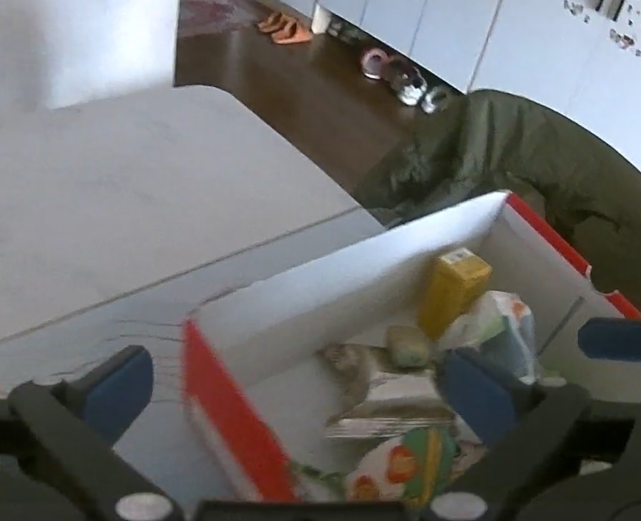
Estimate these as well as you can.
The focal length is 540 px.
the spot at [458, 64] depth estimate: 2.05 m.
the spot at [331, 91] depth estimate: 2.26 m.
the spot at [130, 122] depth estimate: 0.55 m.
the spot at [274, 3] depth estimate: 2.76 m.
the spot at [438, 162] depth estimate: 0.82 m.
